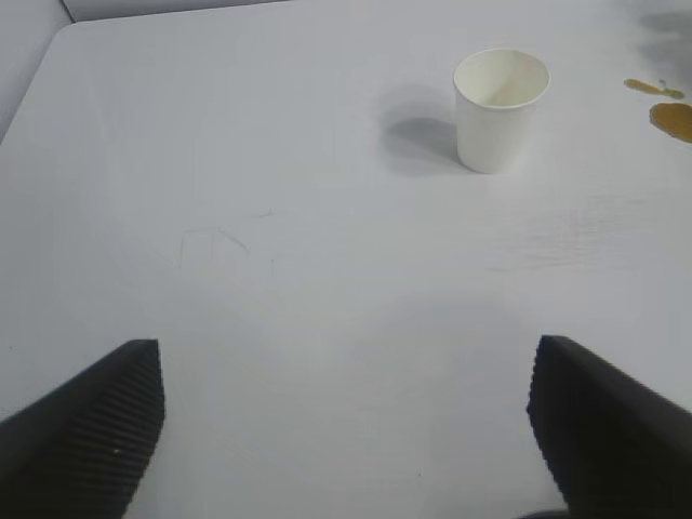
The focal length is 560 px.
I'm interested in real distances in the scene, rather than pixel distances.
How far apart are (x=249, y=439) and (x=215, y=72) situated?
0.399 meters

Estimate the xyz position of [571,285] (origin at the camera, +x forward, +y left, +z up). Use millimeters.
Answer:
(408, -159, -30)

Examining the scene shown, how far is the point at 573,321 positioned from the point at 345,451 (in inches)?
7.11

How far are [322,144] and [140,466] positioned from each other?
1.424ft

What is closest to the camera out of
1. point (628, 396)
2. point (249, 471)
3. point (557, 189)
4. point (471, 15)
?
point (628, 396)

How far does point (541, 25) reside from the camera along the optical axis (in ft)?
1.991

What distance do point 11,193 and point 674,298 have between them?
55.6 cm

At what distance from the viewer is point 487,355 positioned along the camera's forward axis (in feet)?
1.249

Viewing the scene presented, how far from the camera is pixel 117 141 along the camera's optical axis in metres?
0.543

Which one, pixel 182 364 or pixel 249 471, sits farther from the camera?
pixel 182 364

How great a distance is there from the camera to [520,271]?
41.9cm

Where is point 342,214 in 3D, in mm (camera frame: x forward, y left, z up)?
(467, 9, 25)

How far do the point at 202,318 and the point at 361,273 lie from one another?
0.124m

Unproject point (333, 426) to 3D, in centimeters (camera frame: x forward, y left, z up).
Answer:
(36.0, 1.3, -11.7)

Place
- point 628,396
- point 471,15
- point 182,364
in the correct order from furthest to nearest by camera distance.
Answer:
point 471,15
point 182,364
point 628,396

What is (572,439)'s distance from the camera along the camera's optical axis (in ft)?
0.341

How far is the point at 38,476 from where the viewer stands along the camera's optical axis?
0.247ft

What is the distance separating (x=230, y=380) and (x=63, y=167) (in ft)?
0.943

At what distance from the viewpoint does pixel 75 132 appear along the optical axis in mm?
555

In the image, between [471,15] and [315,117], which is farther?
[471,15]

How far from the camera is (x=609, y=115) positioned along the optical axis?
515mm

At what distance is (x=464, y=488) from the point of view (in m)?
0.332
